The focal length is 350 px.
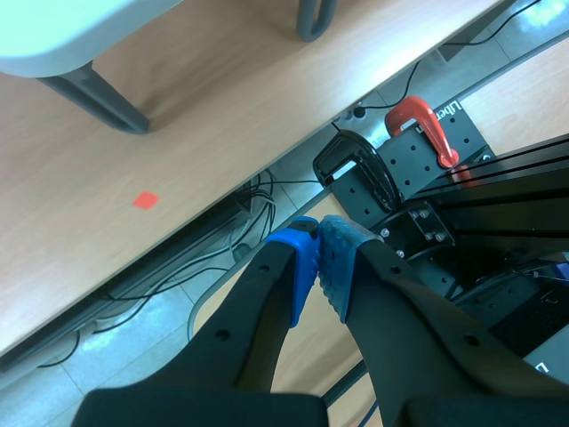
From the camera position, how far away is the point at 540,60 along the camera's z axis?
44.4 centimetres

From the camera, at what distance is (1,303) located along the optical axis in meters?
0.409

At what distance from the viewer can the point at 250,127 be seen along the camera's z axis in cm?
43.0

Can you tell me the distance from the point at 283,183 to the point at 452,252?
0.790m

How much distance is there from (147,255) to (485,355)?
58.4 cm

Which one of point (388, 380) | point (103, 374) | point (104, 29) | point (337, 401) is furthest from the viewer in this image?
point (103, 374)

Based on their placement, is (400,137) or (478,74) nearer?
(400,137)

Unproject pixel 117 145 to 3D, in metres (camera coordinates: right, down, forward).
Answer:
(-0.205, -0.091, 0.420)

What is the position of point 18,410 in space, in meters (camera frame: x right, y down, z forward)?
(-0.883, 0.624, 1.137)

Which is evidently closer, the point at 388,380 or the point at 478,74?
the point at 388,380

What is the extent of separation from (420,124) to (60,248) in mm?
457

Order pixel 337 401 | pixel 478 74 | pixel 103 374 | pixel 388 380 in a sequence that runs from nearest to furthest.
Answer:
pixel 388 380 → pixel 337 401 → pixel 103 374 → pixel 478 74

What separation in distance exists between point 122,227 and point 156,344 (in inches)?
34.87

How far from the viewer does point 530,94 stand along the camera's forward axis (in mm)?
442

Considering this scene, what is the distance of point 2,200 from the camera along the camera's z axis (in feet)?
1.352

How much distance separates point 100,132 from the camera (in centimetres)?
41.9

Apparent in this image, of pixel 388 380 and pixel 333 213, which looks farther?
pixel 333 213

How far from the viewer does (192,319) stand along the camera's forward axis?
0.409 meters

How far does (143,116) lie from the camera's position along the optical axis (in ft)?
1.277

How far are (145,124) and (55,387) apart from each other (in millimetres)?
1169

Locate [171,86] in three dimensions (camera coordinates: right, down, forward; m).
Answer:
(-0.142, -0.164, 0.425)

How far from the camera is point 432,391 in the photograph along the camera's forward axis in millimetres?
69

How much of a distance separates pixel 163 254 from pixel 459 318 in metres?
0.575
